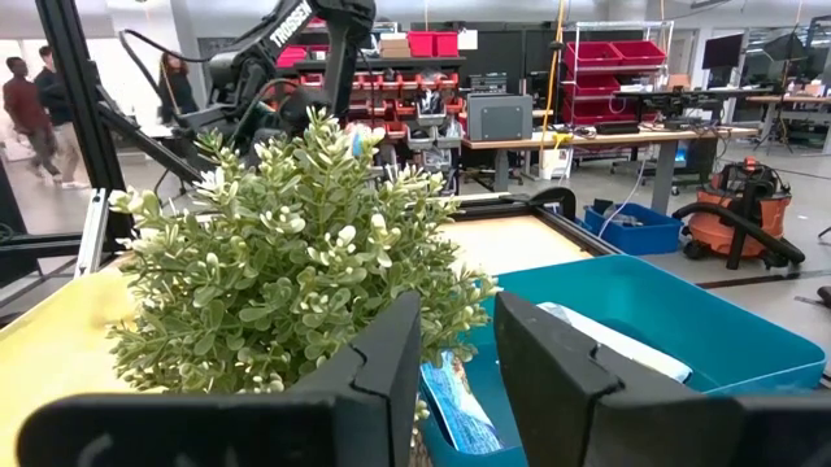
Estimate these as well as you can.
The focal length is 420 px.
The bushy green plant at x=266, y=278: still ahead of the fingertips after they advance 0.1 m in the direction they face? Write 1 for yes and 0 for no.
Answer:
0
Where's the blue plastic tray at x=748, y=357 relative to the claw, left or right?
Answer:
right
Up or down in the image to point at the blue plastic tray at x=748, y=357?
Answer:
down
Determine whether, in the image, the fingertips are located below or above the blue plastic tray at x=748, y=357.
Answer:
above
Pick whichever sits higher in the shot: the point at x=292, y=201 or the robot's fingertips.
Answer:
the point at x=292, y=201
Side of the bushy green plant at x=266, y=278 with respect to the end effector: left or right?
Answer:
left
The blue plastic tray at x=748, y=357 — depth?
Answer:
0.307 m
